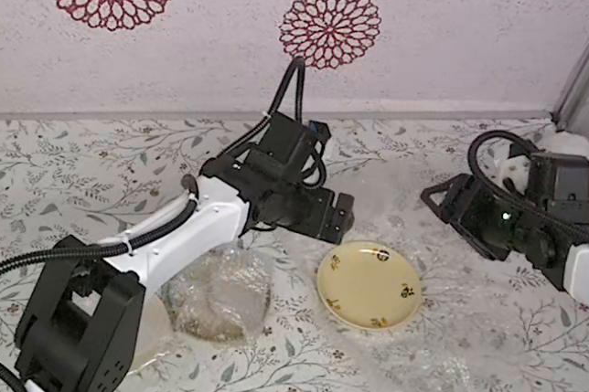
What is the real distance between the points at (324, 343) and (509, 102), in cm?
62.5
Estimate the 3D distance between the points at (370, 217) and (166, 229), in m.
0.553
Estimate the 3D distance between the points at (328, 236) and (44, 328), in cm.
41.1
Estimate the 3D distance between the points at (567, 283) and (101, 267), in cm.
44.9
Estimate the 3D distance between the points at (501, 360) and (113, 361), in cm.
59.8
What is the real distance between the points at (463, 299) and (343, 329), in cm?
18.7
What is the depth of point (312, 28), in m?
1.151
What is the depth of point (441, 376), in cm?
91.3
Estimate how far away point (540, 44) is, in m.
1.159
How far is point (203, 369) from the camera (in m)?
0.936
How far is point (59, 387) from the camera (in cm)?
58.9
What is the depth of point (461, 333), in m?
0.966
